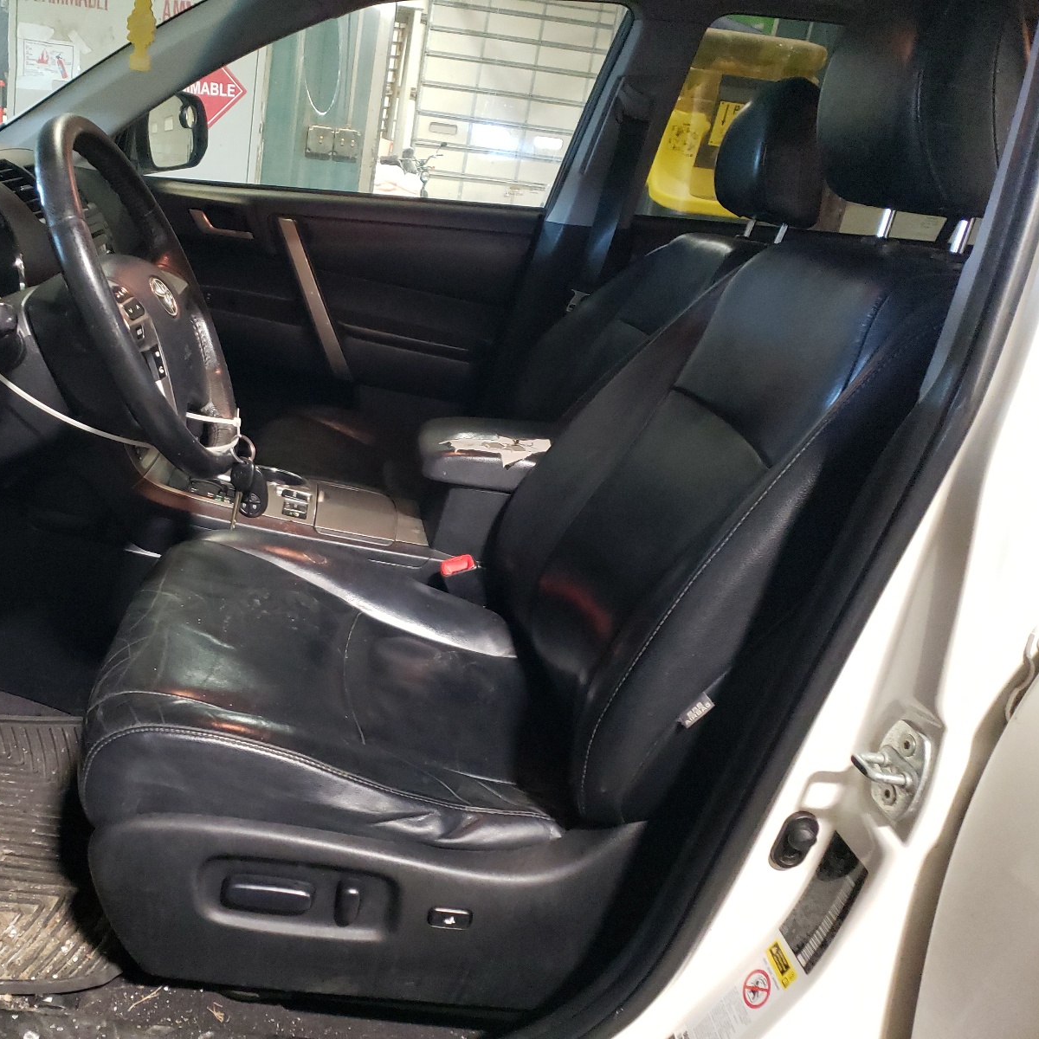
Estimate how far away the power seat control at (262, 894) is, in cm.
93.6
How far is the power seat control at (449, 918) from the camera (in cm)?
94.8
